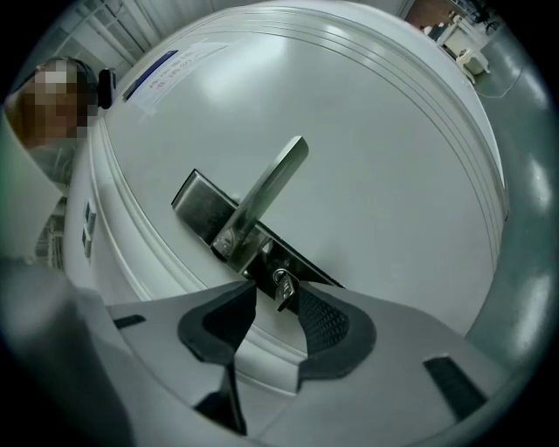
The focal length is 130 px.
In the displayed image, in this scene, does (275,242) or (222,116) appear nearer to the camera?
(275,242)

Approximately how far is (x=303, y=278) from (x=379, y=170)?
7.58 inches

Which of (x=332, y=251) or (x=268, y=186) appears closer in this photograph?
(x=268, y=186)

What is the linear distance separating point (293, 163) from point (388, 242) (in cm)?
17.9

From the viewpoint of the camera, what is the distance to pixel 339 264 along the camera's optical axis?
0.539 ft

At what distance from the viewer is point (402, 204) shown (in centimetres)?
16.3

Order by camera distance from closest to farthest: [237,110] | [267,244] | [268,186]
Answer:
[268,186] → [267,244] → [237,110]

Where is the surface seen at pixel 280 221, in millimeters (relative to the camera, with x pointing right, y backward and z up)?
(1, -169, -3)

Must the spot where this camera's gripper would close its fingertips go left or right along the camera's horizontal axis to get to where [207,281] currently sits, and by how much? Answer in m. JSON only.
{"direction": "left", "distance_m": 0.101}

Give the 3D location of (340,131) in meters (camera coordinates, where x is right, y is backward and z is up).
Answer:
(0.093, -0.172, 0.135)

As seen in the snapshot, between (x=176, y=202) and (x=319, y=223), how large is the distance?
21.0cm

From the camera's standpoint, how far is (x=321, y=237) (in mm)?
167

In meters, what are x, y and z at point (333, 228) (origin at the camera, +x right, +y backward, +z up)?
(0.071, -0.167, -0.013)

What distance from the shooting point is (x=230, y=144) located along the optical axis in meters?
0.178

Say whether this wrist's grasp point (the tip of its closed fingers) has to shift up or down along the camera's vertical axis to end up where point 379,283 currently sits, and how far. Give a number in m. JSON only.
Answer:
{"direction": "down", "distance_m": 0.045}

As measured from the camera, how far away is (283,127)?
175mm

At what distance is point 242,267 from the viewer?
0.518ft

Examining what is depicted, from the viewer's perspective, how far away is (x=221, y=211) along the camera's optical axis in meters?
0.163

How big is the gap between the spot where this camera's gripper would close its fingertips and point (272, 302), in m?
0.089

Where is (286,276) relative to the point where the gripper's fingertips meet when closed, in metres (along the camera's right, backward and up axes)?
(0.014, -0.044, -0.016)

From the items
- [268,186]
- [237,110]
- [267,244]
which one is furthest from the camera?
[237,110]

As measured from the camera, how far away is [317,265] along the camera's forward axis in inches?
6.50

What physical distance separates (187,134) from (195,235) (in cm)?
18.0

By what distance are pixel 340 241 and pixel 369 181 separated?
0.099 metres

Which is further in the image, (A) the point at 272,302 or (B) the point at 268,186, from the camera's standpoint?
(A) the point at 272,302

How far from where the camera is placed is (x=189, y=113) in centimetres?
18.4

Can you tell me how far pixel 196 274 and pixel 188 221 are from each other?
82mm
